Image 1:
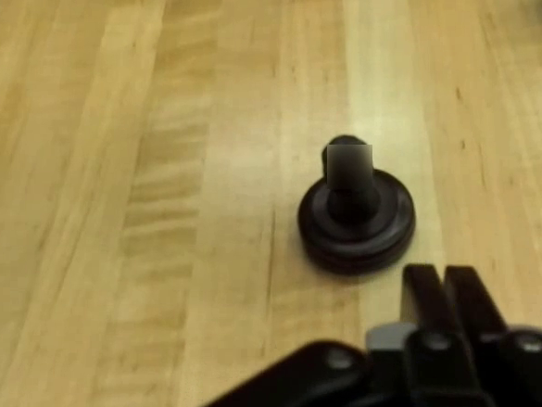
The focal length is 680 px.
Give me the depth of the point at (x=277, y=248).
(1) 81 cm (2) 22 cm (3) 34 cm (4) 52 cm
2

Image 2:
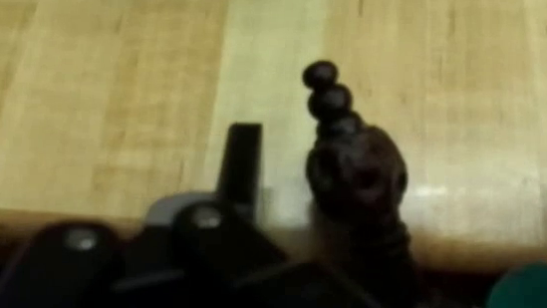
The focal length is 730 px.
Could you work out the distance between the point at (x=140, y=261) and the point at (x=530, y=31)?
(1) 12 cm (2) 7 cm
1

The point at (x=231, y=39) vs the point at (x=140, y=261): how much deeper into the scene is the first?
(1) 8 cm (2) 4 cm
1

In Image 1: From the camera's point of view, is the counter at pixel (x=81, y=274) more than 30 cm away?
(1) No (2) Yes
1

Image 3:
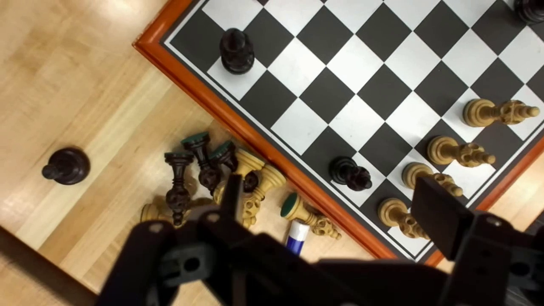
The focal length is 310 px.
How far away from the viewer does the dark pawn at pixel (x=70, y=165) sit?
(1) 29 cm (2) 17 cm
1

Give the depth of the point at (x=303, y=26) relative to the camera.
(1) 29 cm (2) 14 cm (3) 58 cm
1

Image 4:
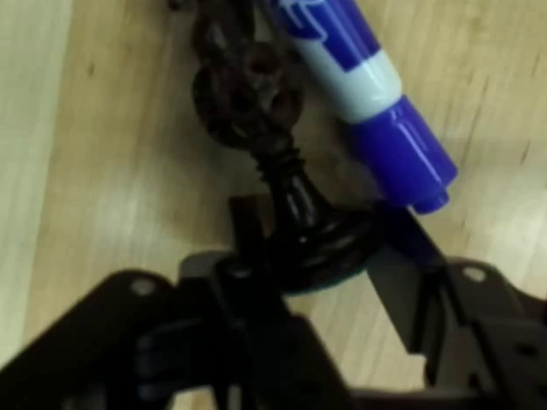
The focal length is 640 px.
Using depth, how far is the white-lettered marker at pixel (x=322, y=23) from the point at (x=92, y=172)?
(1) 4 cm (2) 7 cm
2

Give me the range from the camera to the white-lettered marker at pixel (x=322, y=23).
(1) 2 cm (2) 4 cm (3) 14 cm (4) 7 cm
3

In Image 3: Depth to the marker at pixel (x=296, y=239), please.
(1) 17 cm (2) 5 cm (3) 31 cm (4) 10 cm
3

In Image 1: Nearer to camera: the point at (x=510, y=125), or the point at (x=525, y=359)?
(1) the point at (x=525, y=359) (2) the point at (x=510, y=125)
1

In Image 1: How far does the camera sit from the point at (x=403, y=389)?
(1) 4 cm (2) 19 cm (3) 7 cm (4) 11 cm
4

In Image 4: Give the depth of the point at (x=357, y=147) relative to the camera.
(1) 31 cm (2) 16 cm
2

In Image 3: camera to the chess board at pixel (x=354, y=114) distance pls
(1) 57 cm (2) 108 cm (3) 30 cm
3

